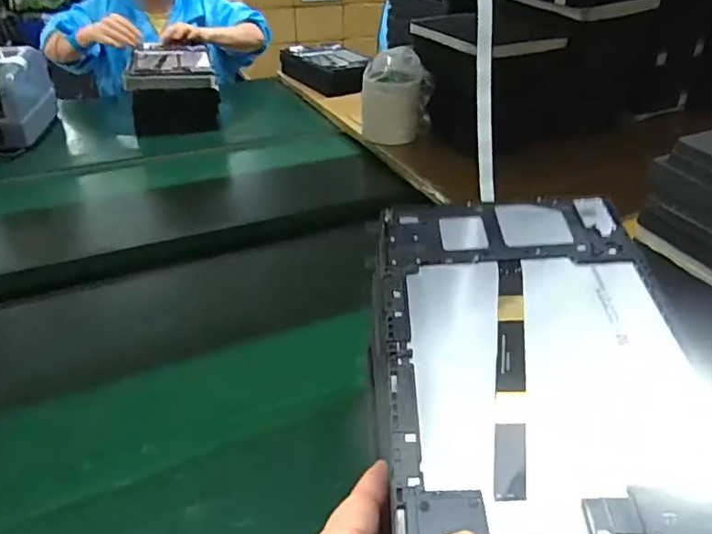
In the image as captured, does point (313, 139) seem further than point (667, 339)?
Yes

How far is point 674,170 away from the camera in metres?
0.439

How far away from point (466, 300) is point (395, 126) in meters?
0.621

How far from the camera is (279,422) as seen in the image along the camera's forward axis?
0.462 meters

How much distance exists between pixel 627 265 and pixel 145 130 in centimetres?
90.9

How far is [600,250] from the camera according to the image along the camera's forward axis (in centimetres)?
31.9

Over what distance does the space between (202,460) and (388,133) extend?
0.600 m

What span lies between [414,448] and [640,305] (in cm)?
14.7

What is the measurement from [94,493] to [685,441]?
1.284ft

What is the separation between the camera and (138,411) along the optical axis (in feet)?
1.577

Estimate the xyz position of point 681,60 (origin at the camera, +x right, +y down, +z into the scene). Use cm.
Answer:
(56.5, -35.8, 92.3)

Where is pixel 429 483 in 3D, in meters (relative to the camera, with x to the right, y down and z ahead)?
(0.031, 0.091, 0.229)

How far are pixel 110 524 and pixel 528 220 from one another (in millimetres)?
358

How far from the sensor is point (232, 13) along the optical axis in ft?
4.183

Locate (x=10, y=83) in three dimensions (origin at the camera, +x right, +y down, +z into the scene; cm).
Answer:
(-57.0, -30.3, 89.2)

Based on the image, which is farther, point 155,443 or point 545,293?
point 155,443

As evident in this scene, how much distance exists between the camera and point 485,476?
8.99 inches

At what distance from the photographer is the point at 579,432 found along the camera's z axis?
0.240 m

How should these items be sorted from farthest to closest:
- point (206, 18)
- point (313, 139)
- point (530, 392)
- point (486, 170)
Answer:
point (206, 18) > point (313, 139) > point (486, 170) > point (530, 392)

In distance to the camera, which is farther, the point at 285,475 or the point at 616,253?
the point at 285,475

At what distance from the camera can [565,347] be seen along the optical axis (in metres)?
0.274

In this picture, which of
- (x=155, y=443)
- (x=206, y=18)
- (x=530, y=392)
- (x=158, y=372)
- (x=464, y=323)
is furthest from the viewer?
(x=206, y=18)

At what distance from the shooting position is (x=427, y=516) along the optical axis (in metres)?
0.218
